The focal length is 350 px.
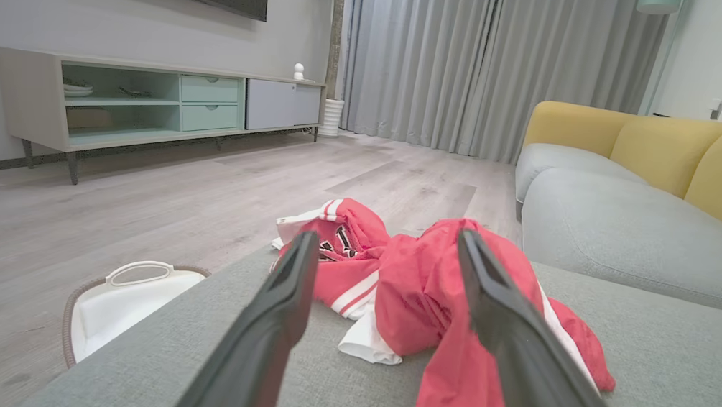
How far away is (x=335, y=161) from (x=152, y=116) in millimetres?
1109

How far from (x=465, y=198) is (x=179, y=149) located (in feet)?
5.91

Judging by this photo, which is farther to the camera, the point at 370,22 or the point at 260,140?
the point at 370,22

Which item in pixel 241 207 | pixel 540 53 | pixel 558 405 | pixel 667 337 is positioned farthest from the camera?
pixel 540 53

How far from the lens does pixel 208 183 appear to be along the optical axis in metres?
1.75

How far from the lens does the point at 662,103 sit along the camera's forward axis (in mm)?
2513

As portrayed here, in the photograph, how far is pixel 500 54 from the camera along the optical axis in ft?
11.01

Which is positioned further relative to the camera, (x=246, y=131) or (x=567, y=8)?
(x=567, y=8)

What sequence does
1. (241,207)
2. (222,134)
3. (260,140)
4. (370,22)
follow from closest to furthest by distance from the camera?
(241,207)
(222,134)
(260,140)
(370,22)

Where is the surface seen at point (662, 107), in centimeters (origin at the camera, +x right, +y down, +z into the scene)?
(230.5, -74.1, 249.3)

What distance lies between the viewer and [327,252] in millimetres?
348

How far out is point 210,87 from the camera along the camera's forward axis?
1.98 metres

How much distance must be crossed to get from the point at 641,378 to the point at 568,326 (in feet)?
0.23

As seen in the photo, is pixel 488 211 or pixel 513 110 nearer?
pixel 488 211

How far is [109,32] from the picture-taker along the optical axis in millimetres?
1764

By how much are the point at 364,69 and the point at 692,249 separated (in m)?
3.67

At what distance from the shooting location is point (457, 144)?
3.70 meters

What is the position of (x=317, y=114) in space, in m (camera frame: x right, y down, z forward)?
(-0.365, -0.750, 3.028)

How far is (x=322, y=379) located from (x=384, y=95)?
387.2 centimetres

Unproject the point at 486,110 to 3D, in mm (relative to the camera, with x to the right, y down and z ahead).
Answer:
(1281, -948, 3513)

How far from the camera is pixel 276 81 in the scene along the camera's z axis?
2416mm

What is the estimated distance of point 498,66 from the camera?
11.096ft

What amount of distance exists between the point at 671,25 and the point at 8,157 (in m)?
4.43
